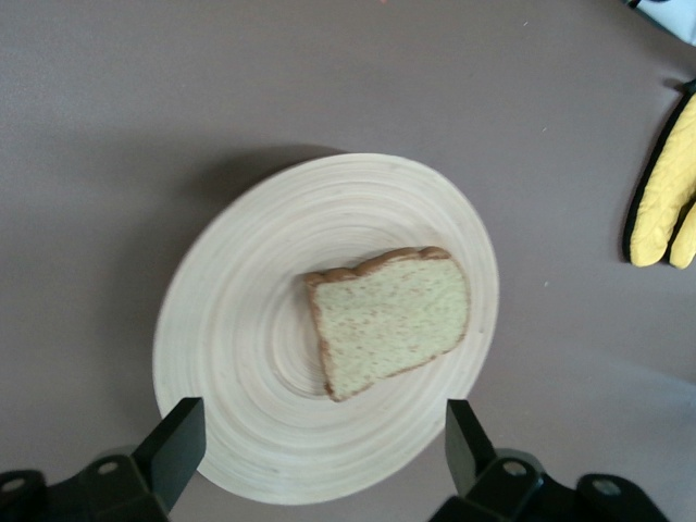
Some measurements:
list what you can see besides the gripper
slice of bread, round whitish plate, yellow and black padded item, part of a light blue item

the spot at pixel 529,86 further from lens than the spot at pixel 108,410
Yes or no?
Yes.

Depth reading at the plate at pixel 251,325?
0.329 m.

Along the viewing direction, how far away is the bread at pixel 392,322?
0.367 m.

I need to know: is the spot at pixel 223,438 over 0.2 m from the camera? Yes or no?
Yes.

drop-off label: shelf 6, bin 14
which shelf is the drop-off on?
The drop-off is on shelf 6.

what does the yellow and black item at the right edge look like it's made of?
It looks like soft, padded fabric.

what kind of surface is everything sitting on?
a plain, smooth grey surface

